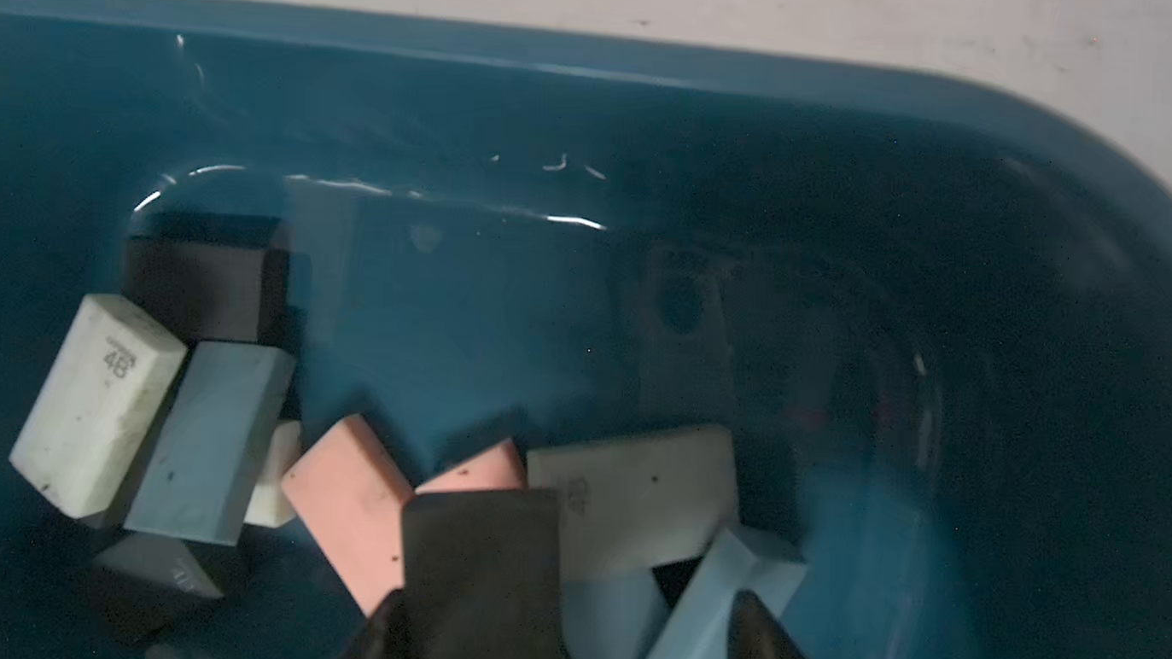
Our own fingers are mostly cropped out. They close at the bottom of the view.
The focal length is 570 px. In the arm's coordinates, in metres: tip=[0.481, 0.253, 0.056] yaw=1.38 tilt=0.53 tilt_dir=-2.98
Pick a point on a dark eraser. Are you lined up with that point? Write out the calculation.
Dark eraser: pixel (482, 587)
Going straight down, the gripper lands at: (564, 626)
Error right in the image ~ -0.009 m
Error up in the image ~ 0.010 m
Image right, in the arm's axes = (cos(yaw), sin(yaw)) = (cos(1.38), sin(1.38)) = (0.190, 0.982)
Image up, in the arm's axes = (-sin(yaw), cos(yaw)) = (-0.982, 0.190)
Move = error right * image right + error up * image up = -0.009 * (0.190, 0.982) + 0.010 * (-0.982, 0.190) = (-0.012, -0.007) m
New position = tip + move = (0.481, 0.253) + (-0.012, -0.007) = (0.469, 0.246) m
Distance to move = sqrt((-0.012)**2 + (-0.007)**2) = 0.014 m
Lined up (within 0.02 m)? 0.014 < 0.02, so yes
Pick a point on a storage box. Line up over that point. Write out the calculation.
Storage box: pixel (1068, 411)
Going straight down, the gripper lands at: (564, 626)
Error right in the image ~ 0.077 m
Error up in the image ~ 0.035 m
Image right, in the arm's axes = (cos(yaw), sin(yaw)) = (cos(1.38), sin(1.38)) = (0.190, 0.982)
Image up, in the arm's axes = (-sin(yaw), cos(yaw)) = (-0.982, 0.190)
Move = error right * image right + error up * image up = 0.077 * (0.190, 0.982) + 0.035 * (-0.982, 0.190) = (-0.020, 0.082) m
New position = tip + move = (0.481, 0.253) + (-0.020, 0.082) = (0.461, 0.335) m
Distance to move = sqrt((-0.020)**2 + 0.082**2) = 0.084 m
Lined up to begin with (within 0.02 m)? 0.084 >= 0.02, so no
